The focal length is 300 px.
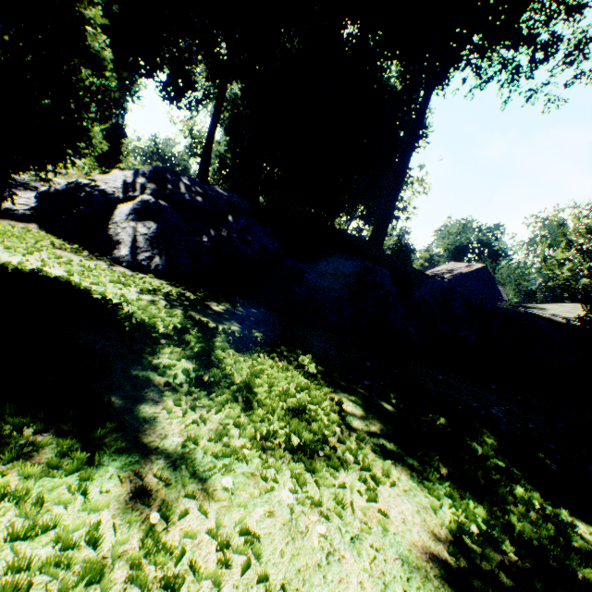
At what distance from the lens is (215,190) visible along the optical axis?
10.9 metres

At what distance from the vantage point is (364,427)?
341 centimetres

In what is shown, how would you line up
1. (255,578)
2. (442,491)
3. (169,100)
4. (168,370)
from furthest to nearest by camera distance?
(169,100), (168,370), (442,491), (255,578)

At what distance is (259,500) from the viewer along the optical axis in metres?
1.93

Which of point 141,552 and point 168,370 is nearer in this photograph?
point 141,552

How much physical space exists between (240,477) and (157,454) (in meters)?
0.60

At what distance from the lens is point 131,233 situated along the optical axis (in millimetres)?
7648

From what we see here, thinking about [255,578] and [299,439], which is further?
[299,439]

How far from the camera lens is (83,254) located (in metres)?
7.10

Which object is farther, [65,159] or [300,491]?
[65,159]

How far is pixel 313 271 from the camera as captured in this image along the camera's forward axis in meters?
9.06

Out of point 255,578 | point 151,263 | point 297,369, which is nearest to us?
point 255,578

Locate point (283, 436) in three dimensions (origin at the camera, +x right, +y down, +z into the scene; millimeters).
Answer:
(-114, 1278, 2699)

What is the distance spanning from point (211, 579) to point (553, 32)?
2584 centimetres

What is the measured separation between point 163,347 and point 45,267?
3.43m

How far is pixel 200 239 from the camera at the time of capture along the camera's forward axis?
8.53 m

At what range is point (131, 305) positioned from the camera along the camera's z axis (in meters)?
4.78

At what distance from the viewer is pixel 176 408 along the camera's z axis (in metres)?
2.63

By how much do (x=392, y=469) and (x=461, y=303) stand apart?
36.3 ft

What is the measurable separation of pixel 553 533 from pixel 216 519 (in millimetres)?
2977

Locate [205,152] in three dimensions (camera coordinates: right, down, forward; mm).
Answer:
(-6018, -9597, 19750)

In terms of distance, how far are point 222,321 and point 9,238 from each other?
4.99 metres

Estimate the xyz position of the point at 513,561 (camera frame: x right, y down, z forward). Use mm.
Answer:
(1558, 1896, 2117)
